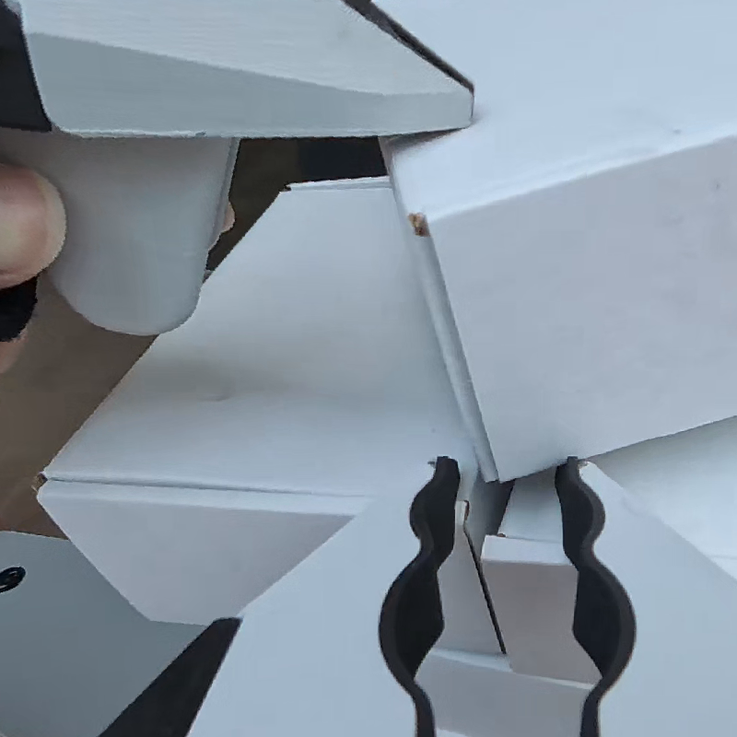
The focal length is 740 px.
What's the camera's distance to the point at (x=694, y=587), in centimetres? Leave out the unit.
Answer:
8.9
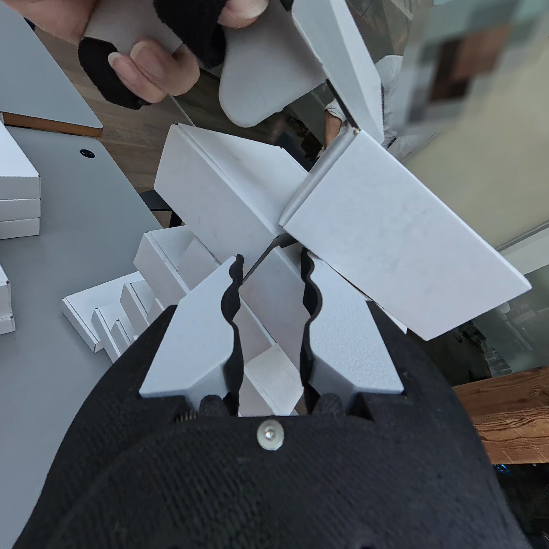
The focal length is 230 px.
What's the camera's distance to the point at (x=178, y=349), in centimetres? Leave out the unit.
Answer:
7.4
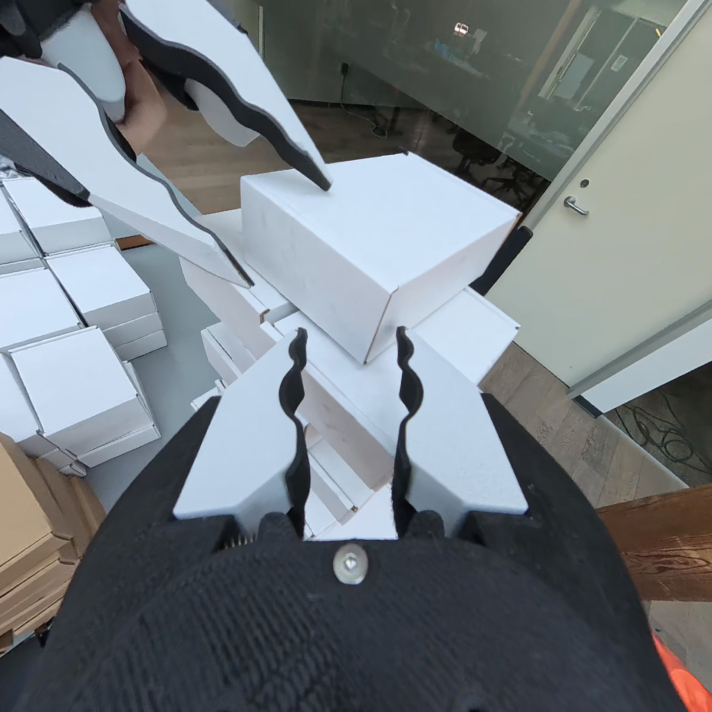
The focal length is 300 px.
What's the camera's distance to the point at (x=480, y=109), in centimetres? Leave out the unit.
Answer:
179.3
